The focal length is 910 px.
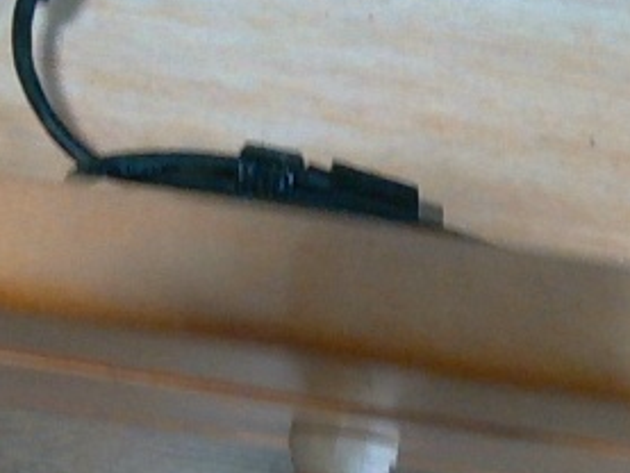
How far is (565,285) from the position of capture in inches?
3.43

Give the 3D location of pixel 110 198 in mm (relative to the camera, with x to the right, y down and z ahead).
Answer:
(-20, -4, 91)

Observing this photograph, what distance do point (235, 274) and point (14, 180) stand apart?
24 millimetres

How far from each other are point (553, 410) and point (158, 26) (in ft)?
0.49

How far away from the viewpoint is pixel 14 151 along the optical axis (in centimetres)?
20.6

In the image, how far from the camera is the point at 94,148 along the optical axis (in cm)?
20.5

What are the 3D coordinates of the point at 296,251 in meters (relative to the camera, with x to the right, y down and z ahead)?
(-0.002, 0.002, 0.089)

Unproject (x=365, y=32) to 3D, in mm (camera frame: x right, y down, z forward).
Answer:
(12, -47, 212)

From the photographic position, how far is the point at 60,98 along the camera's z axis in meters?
0.21

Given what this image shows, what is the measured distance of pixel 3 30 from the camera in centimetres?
21.5

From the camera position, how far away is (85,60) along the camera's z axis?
0.21m

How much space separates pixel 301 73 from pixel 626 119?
0.243 feet

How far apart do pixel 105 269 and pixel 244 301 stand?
14mm

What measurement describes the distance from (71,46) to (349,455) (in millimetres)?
123

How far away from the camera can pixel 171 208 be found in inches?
3.56

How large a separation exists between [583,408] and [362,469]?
5.7 centimetres

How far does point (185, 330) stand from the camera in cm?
8.9

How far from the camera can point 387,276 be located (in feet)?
0.29
